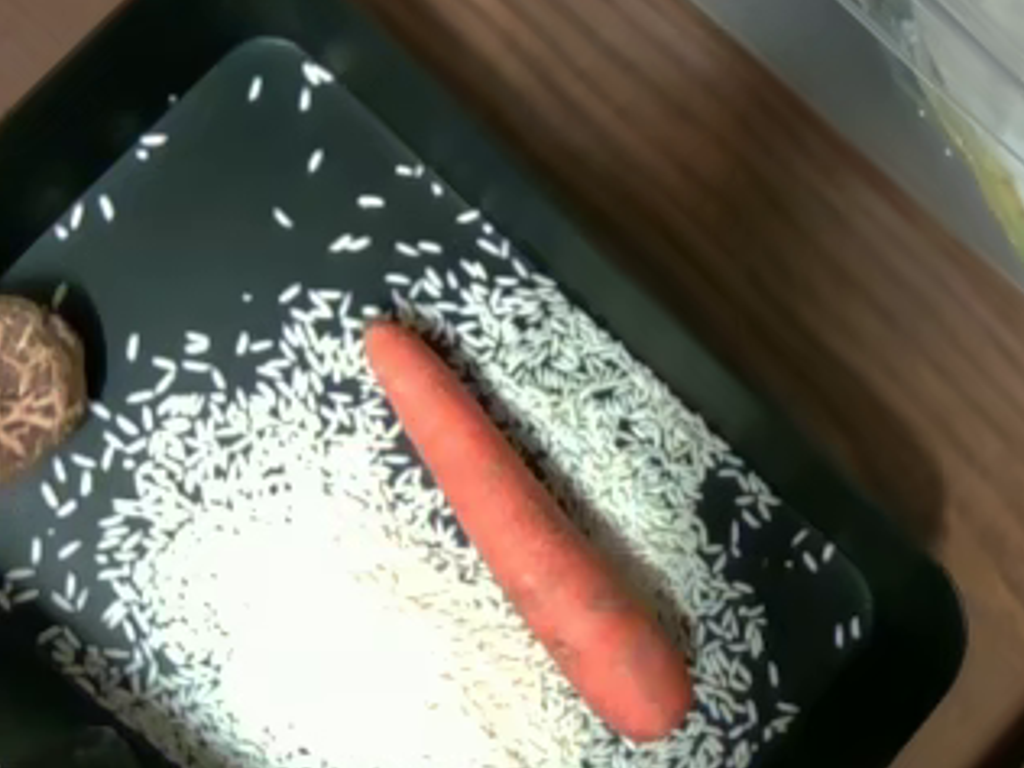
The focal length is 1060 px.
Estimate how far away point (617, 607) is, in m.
0.280
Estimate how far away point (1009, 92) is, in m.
0.240
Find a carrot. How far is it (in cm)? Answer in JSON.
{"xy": [584, 614], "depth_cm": 27.7}
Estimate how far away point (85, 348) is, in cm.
28.0
